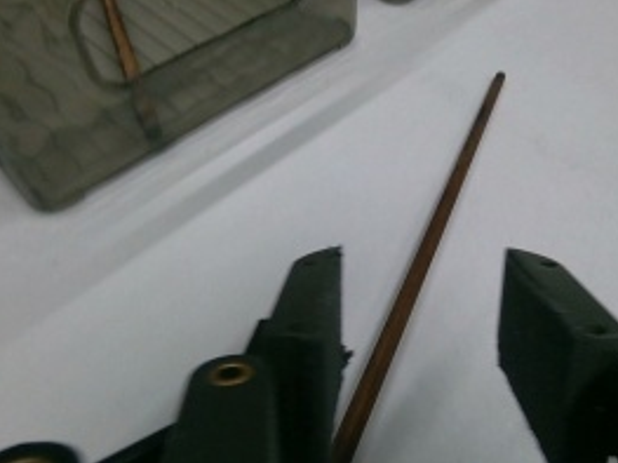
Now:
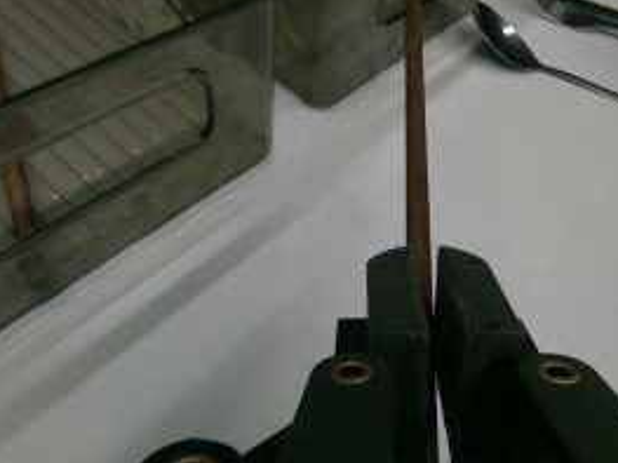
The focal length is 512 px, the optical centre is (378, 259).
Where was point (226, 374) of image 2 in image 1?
[325, 215]
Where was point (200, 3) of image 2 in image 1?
out of view
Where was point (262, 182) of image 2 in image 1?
[346, 63]
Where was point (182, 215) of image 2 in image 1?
[274, 89]
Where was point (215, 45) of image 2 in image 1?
out of view
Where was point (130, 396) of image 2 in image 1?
[237, 230]
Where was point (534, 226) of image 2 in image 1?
out of view
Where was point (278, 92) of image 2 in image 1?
out of view
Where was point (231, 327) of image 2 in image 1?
[326, 177]
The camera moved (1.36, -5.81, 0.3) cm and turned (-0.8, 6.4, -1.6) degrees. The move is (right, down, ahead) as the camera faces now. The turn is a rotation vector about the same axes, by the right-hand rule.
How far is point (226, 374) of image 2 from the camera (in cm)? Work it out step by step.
In image 1: (325, 215)
Lens distortion: small
Without the rotation = (325, 215) rotated by (0.8, -6.4, 1.6) degrees = (268, 205)
Shift in y = 205 - 374 = -169 px
Pixels from centre = 205 - 259 = -54 px
Depth = (focal length * move down - pixels from centre * move ahead) / shift = (512 * (-5.81) - (-54) * 0.3) / (-169) = (-2974.72 - (-16.2)) / (-169) = -2958.52 / (-169) = 17.5 cm
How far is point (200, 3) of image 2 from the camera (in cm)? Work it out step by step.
In image 1: out of view, so can't triangulate
Estimated depth: about 20.1 cm
